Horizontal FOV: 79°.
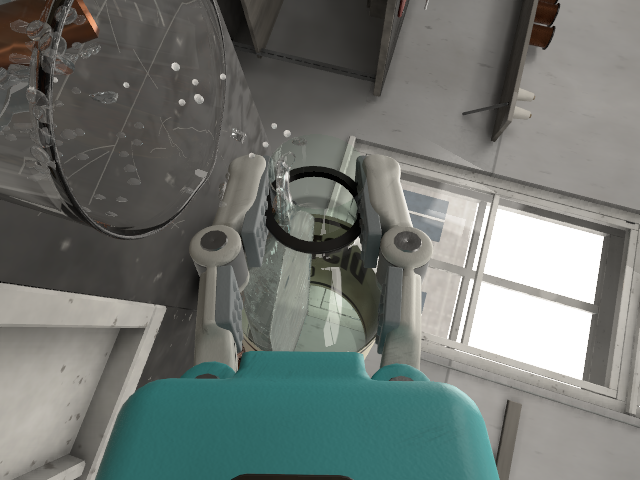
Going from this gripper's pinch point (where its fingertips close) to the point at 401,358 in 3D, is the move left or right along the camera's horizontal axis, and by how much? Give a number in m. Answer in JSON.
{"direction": "right", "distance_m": 0.019}

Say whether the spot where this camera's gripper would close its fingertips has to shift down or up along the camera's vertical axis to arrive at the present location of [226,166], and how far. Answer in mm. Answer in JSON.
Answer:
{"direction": "up", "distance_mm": 60}

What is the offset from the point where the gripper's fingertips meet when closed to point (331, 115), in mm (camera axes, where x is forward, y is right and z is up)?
(1709, 56, 578)

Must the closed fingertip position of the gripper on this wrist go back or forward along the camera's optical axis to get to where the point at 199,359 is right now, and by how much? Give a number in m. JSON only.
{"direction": "back", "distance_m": 0.039}

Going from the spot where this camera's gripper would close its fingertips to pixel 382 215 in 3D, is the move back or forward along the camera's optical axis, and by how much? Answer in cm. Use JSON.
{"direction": "back", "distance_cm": 1.8}

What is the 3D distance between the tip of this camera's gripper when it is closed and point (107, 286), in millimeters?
197

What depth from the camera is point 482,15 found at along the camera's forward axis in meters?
1.915

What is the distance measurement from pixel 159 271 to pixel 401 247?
0.270 meters

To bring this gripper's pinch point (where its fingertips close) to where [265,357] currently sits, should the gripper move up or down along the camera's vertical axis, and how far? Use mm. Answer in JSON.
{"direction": "down", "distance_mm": 34}

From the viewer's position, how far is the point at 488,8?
6.308 ft

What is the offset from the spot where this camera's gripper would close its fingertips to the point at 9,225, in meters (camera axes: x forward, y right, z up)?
(0.053, -0.137, -0.007)

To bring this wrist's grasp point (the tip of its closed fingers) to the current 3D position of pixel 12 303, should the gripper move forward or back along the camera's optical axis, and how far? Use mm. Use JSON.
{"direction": "forward", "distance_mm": 62}

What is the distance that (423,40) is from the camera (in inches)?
74.73

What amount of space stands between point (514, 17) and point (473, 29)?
214 mm

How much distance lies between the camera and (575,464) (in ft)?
4.753

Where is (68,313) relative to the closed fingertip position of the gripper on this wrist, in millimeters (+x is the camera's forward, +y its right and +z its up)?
(101, -142, -56)

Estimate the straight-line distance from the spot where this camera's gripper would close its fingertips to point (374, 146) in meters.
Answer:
1.772

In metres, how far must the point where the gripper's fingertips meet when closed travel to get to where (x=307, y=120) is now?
1.797

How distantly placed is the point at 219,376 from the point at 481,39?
2.225 metres

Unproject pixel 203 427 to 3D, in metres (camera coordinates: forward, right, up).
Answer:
(0.055, -0.017, -0.027)
